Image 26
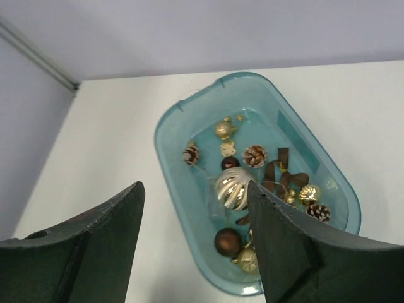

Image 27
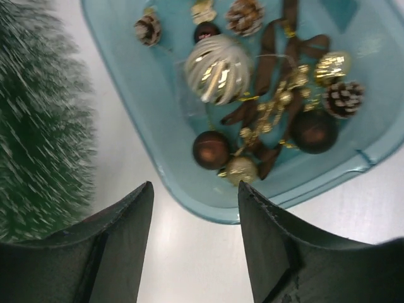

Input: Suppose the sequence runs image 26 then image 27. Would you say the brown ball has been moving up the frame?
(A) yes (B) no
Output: A
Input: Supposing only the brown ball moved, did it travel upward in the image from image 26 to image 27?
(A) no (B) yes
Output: B
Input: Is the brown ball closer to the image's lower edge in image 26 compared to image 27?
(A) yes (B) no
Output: A
